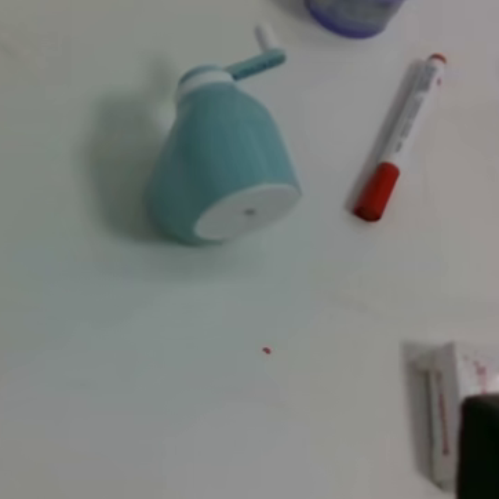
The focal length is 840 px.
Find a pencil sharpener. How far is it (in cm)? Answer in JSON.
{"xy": [223, 166], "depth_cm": 39.1}
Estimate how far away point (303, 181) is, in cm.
49.7
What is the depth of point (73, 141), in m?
0.48
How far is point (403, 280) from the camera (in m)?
0.48
